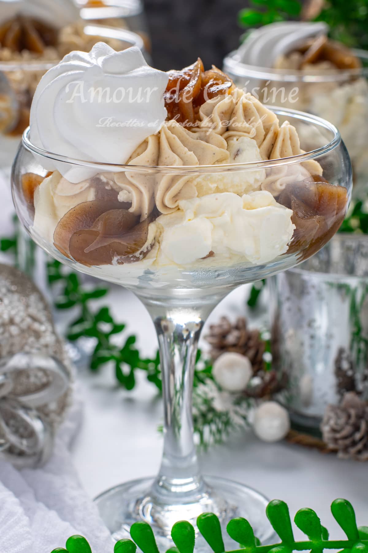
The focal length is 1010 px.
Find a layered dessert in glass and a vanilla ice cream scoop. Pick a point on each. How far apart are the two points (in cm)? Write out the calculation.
Layered dessert in glass: pixel (175, 224), depth ~ 28.2 cm
Vanilla ice cream scoop: pixel (227, 228), depth ~ 28.2 cm
Gap in the image plane ~ 1.5 cm
Depth gap = 28.2 - 28.2 = 0.0 cm
Distance = sqrt(gap in the image plane**2 + depth gap**2) = sqrt(1.5**2 + 0.0**2) = 1.5 cm
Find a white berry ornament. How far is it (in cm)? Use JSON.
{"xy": [271, 422], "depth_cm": 38.8}
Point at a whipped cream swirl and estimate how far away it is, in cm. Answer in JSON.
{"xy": [97, 107], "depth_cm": 29.0}
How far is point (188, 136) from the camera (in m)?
0.296
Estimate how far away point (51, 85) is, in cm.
29.5
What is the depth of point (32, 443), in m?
0.362
